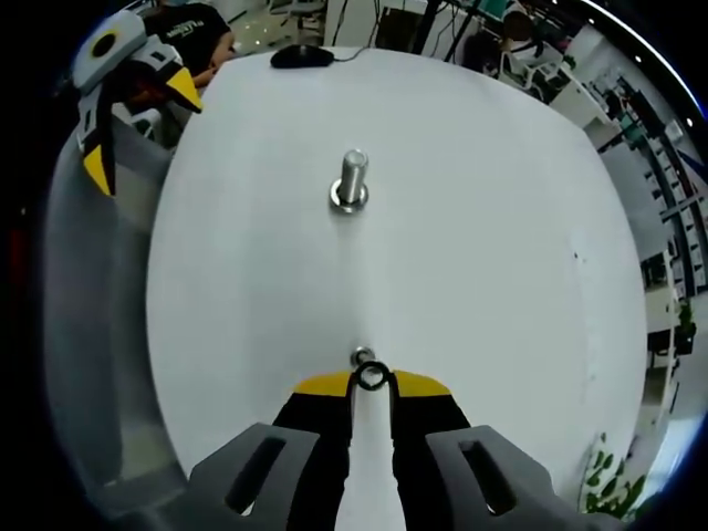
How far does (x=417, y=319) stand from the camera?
0.675 feet

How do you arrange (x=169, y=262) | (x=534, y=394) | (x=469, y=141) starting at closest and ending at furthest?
(x=169, y=262)
(x=534, y=394)
(x=469, y=141)

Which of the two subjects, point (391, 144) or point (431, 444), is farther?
point (391, 144)

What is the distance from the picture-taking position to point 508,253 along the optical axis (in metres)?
0.240

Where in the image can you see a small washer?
(372, 375)

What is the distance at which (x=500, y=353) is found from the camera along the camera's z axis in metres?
0.209

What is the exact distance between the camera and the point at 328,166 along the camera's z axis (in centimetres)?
23.1

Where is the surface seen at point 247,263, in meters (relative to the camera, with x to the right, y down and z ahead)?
(-0.105, -0.006, 0.195)

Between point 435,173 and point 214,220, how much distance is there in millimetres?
249

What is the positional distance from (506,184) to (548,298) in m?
0.166

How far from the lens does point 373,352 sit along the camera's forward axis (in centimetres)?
19.2

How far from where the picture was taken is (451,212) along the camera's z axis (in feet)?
0.785

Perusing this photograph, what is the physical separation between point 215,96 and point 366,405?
0.471m

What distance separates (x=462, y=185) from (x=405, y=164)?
0.245 feet

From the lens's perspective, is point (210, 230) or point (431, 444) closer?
point (431, 444)

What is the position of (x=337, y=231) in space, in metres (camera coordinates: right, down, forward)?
(-0.023, -0.036, 0.215)

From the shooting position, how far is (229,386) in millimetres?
166

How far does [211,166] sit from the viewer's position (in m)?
0.213
